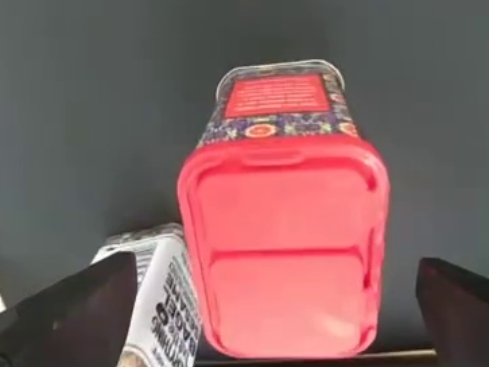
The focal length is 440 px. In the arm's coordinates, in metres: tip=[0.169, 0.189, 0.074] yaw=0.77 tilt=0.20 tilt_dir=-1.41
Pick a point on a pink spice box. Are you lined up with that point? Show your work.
Pink spice box: pixel (282, 261)
Going straight down, the gripper lands at: (282, 271)
Gap right in the image ≈ -0.001 m
Gap up in the image ≈ 0.005 m
Image right, in the arm's axes = (cos(yaw), sin(yaw)) = (cos(0.77), sin(0.77)) = (0.718, 0.696)
Image up, in the arm's axes = (-sin(yaw), cos(yaw)) = (-0.696, 0.718)
Move = gap right · image right + gap up · image up = -0.001 · (0.718, 0.696) + 0.005 · (-0.696, 0.718) = (-0.004, 0.003) m
New position = tip + move = (0.169, 0.189) + (-0.004, 0.003) = (0.165, 0.192) m
Length of the move = √((-0.004)² + 0.003²) = 0.005 m
Lined up (within 0.02 m)? 0.005 < 0.02, so yes
